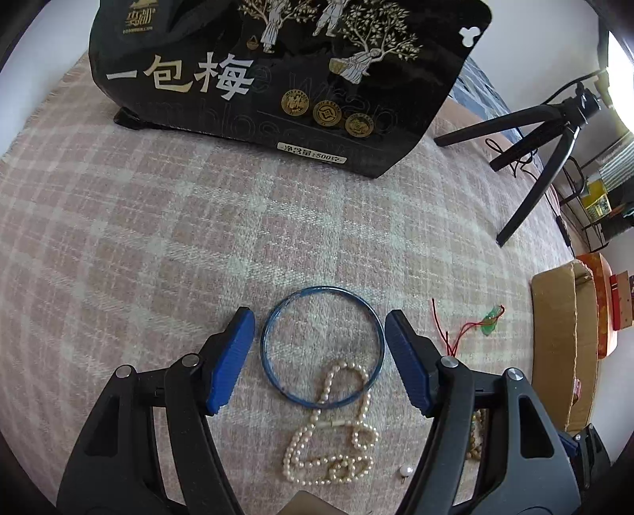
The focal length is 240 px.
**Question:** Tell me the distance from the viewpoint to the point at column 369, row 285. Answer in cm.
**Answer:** I'd estimate 14.6 cm.

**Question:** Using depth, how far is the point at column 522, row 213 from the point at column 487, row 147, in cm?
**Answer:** approx 15.6 cm

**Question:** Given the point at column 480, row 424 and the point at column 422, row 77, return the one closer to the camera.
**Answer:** Pretty sure it's the point at column 422, row 77.

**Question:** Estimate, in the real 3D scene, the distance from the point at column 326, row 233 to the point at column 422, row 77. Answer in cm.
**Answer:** About 11.0 cm apart.

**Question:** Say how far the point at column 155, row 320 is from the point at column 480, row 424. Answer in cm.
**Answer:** Approximately 24.8 cm.

